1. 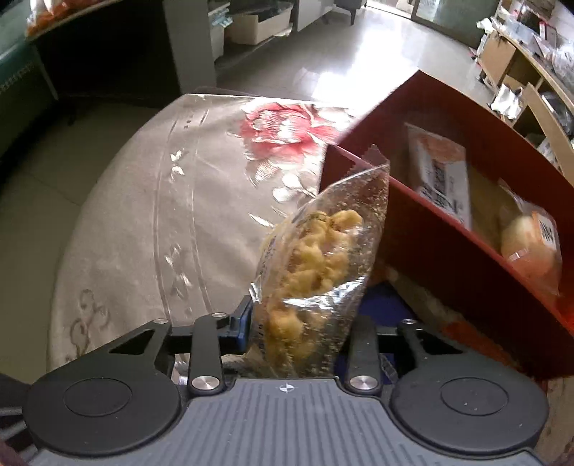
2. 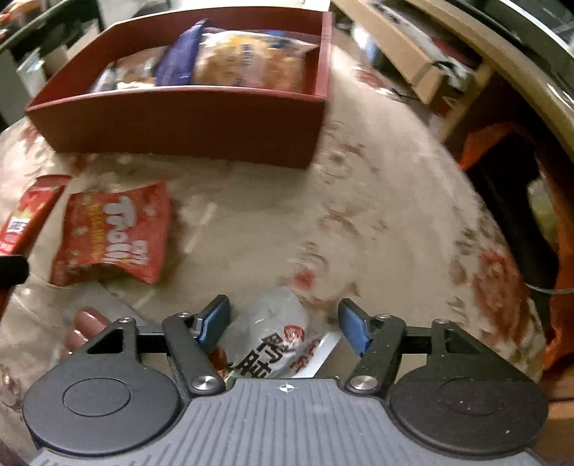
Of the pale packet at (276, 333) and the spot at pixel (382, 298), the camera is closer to the pale packet at (276, 333).
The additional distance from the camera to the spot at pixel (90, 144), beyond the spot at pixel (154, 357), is 5.5 cm.
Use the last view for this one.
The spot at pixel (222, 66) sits 16.6 cm from the camera.
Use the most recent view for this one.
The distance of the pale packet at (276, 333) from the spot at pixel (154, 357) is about 7.4 cm.
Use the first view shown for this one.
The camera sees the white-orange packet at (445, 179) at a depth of 19.5 cm.
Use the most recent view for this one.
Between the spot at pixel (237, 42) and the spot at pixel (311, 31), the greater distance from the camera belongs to the spot at pixel (311, 31).
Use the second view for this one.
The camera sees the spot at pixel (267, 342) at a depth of 12.0 cm.
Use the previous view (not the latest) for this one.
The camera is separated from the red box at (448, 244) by 12.9 cm.
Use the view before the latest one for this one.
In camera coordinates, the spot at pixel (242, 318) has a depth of 9.9 cm.
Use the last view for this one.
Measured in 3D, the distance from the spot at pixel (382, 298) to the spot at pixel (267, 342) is 8.5 cm.
